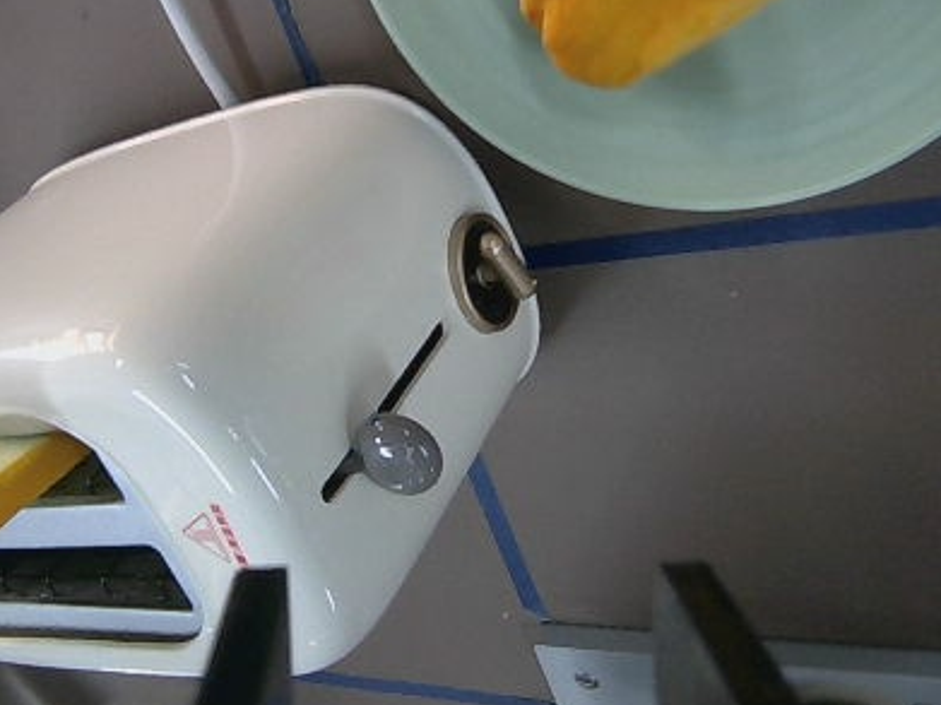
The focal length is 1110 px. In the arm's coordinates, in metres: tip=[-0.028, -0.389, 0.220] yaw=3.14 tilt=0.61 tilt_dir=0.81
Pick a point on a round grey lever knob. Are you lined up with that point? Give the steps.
Round grey lever knob: at (395, 448)
Spot straight below the gripper: (746, 81)
Offset right in the image ≈ -0.058 m
Offset up in the image ≈ -0.063 m
Image right, in the arm's axes = (cos(yaw), sin(yaw)) = (cos(3.14), sin(3.14)) = (-1.000, 0.002)
Image up, in the arm's axes = (-sin(yaw), cos(yaw)) = (-0.002, -1.000)
Move = offset right * image right + offset up * image up = -0.058 * (-1.000, 0.002) + (-0.063) * (-0.002, -1.000) = (0.058, 0.063) m
New position = tip + move = (-0.028, -0.389) + (0.058, 0.063) = (0.030, -0.326) m
Length of the move = sqrt(0.058^2 + 0.063^2) = 0.086 m
Lined up (within 0.02 m)? 0.086 >= 0.02, so no
